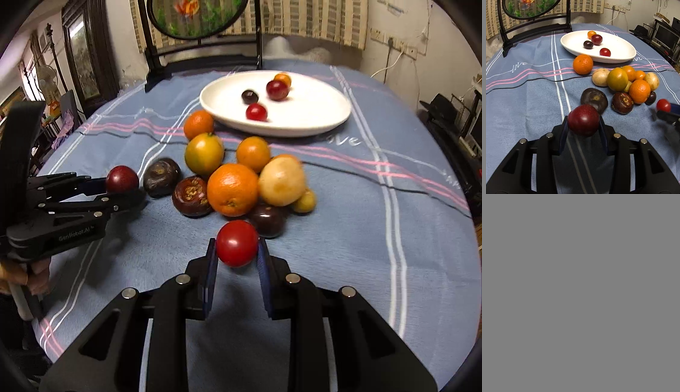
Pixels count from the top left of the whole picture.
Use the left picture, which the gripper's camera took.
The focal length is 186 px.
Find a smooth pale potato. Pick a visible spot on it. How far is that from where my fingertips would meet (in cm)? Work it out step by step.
Where the fingertips would meet: pixel (240, 248), depth ≈ 12.9 cm
Smooth pale potato: pixel (282, 181), depth ≈ 13.0 cm
Forward = object depth - fingertip depth = 13.0 - 12.9 = 0.1 cm
Right of the fingertips ≈ 3.0 cm
Down from the fingertips ≈ -4.7 cm
Total distance = sqrt(forward^2 + right^2 + down^2) = sqrt(0.1^2 + 3.0^2 + (-4.7)^2) = 5.6 cm
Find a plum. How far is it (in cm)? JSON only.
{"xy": [122, 178], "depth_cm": 15.7}
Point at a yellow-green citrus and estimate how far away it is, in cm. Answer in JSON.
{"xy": [204, 154], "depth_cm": 16.4}
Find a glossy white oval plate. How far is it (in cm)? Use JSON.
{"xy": [301, 120], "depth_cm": 25.4}
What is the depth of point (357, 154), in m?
0.197
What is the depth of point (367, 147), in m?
0.202
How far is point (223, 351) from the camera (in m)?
0.097
